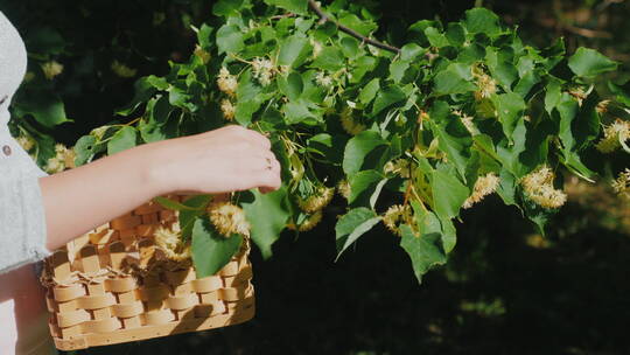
the linden flower cluster located at (543, 188), width
A: 8 cm
B: 5 cm
C: 20 cm
D: 13 cm
-> B
Could you estimate how far the linden flower cluster located at (543, 188) is from the camera?
A: 106 cm
B: 206 cm
-> A
What's the depth of the woven basket located at (138, 297) in this frame?
A: 104 cm
B: 73 cm
-> A
